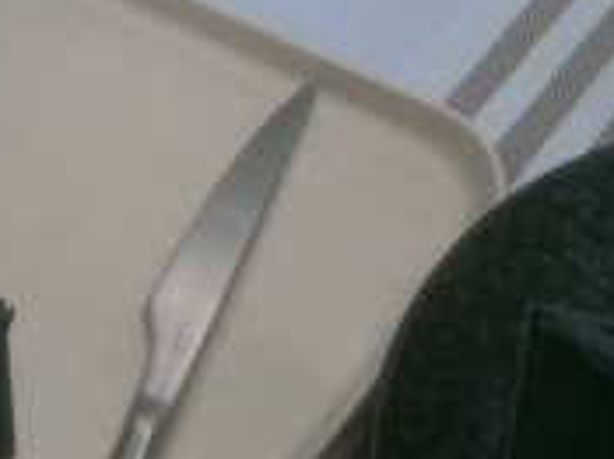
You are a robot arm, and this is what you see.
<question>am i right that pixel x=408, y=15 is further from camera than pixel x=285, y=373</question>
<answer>yes</answer>
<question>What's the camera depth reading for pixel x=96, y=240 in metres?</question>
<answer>roughly 0.232 m</answer>
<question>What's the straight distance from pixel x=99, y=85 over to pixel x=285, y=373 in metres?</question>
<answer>roughly 0.131 m</answer>
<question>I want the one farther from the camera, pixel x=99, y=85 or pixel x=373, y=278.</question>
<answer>pixel x=99, y=85</answer>
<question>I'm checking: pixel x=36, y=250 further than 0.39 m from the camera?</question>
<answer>no</answer>
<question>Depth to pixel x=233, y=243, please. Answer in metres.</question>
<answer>roughly 0.225 m</answer>
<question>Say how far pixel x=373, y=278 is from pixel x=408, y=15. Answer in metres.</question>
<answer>roughly 0.113 m</answer>
